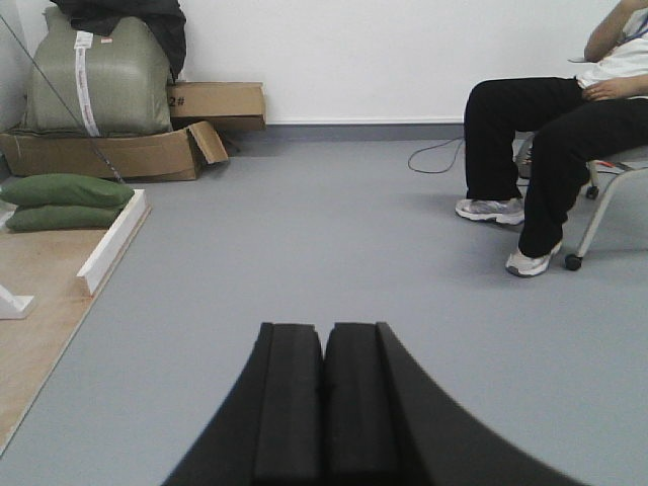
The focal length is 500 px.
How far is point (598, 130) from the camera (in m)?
1.514
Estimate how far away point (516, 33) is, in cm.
264.3
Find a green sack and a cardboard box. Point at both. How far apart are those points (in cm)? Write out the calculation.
Green sack: at (59, 189), depth ≈ 195.4 cm
Cardboard box: at (230, 105), depth ≈ 256.2 cm
Offset across the image ≈ 72.5 cm
Depth offset = 256.2 − 195.4 = 60.8 cm
Distance = √(offset across the image² + depth offset²) = √(72.5² + 60.8²) = 94.6 cm
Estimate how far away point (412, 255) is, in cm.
185.8
